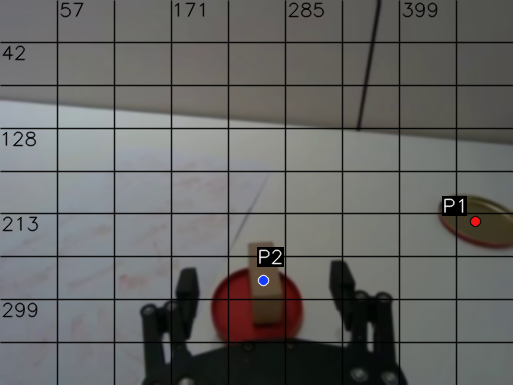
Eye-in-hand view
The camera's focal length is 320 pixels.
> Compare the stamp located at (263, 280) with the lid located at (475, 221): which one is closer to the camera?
the stamp
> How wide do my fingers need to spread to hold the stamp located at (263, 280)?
20 millimetres
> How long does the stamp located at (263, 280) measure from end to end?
54 millimetres
